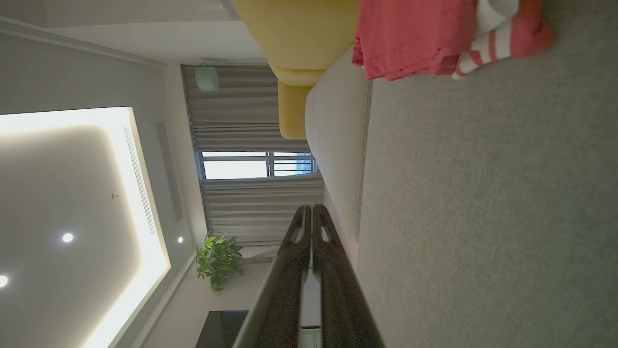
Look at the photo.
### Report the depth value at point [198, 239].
around 4.12 meters

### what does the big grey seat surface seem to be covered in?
woven fabric

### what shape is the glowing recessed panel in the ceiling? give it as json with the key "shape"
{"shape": "rectangular"}

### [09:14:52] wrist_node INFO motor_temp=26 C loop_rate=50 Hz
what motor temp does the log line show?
26 C

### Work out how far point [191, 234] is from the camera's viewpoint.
around 4.07 meters

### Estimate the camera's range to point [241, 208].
around 4.03 meters

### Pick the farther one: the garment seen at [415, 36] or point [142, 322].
point [142, 322]

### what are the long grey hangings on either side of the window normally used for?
they're curtains, used to block light and give privacy.

